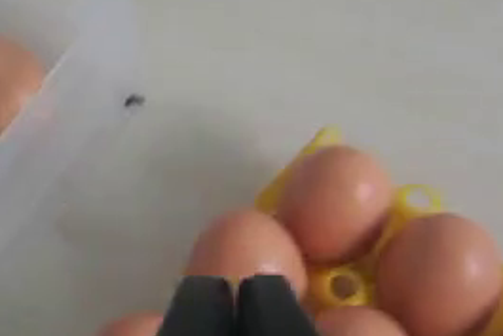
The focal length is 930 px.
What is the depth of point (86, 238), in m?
0.397
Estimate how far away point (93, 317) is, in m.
0.378
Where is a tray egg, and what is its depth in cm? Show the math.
Position in the image: (437, 272)
Edges: (397, 320), (486, 231)
Span in pixels = √((486 − 397)² + (320 − 231)²) = 126 px
True span ≈ 4.3 cm
Depth = focal length × true span ÷ span in pixels = 930 × 4.3 ÷ 126 = 31.7 cm
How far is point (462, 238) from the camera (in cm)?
31.5
